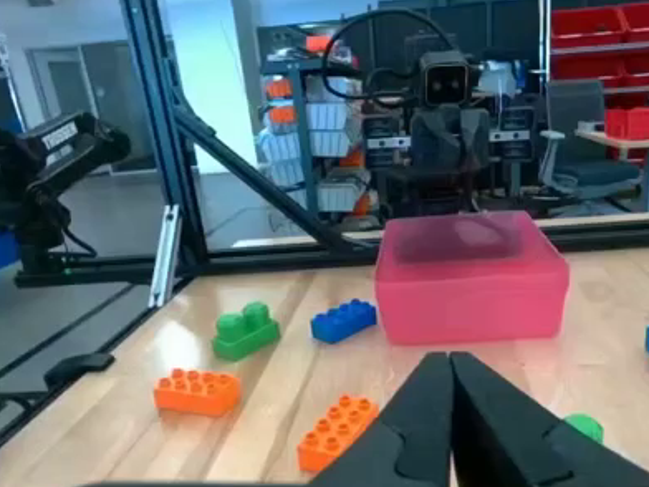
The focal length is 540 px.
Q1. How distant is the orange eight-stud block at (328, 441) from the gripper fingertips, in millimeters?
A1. ~264mm.

